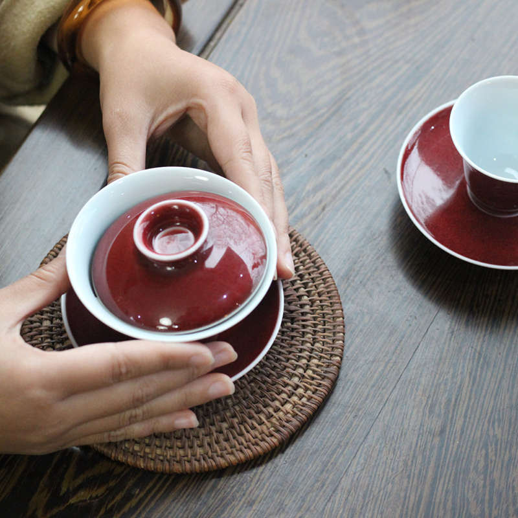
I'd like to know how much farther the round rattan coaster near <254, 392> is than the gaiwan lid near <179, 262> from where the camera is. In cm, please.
6.8

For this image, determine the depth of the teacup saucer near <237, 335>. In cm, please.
37.4

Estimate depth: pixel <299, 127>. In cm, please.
48.7

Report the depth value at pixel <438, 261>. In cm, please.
44.1

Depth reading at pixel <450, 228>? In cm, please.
43.2

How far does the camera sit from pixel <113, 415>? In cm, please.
34.8

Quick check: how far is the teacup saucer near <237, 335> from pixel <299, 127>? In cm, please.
17.5

